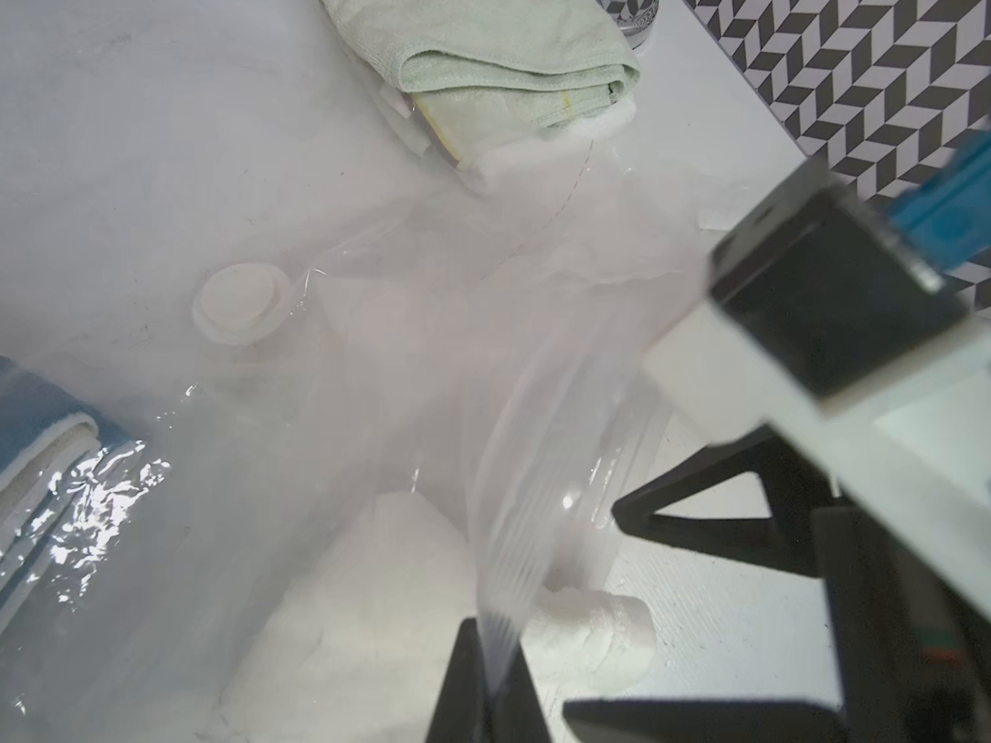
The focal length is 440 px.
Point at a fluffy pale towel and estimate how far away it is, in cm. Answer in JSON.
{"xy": [485, 30], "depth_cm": 30.8}
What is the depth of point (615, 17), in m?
0.448
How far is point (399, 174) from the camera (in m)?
0.331
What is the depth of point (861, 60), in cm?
41.3
